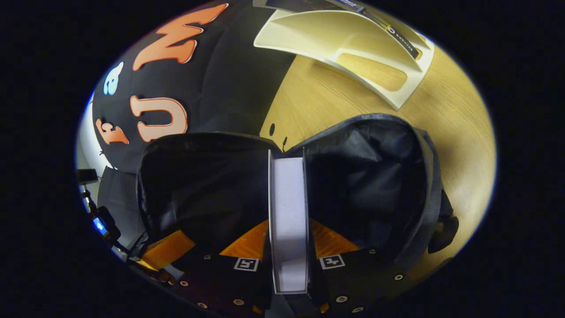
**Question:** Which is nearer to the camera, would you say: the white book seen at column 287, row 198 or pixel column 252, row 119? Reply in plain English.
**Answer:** The white book seen at column 287, row 198, it seems.

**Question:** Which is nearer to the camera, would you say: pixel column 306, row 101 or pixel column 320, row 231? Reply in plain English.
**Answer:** Pixel column 320, row 231, it seems.

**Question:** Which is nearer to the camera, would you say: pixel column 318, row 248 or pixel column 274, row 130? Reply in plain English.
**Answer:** Pixel column 318, row 248, it seems.

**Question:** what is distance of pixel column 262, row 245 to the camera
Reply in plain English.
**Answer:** About 85 mm.

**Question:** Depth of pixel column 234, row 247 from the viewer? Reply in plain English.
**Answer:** I'd estimate 78 mm.

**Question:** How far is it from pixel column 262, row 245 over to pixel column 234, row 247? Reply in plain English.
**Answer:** My estimate is 20 mm.

